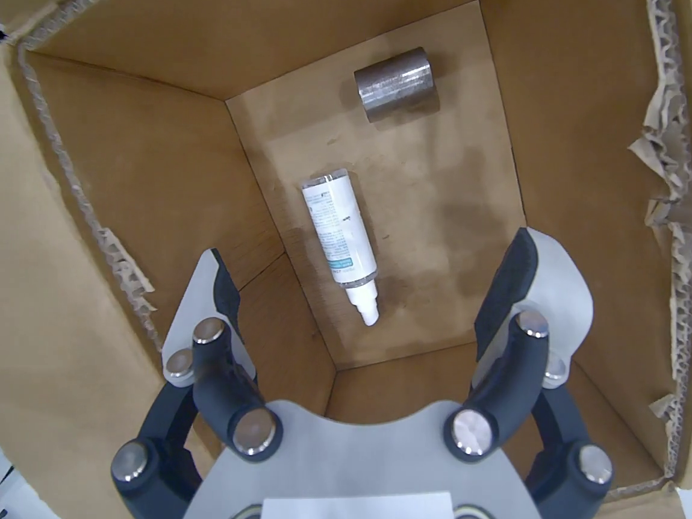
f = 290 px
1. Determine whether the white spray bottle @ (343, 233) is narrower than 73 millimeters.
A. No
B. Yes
B
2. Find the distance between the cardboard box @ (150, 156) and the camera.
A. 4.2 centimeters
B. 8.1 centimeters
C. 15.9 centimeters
C
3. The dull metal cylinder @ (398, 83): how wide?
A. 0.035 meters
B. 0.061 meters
A
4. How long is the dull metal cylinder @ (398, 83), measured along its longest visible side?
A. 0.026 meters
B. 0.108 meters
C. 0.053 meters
C
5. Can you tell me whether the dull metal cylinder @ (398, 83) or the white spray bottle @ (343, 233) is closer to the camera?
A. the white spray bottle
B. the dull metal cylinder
B
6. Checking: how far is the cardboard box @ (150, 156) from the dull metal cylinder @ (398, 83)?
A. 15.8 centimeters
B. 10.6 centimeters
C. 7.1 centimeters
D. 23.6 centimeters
A
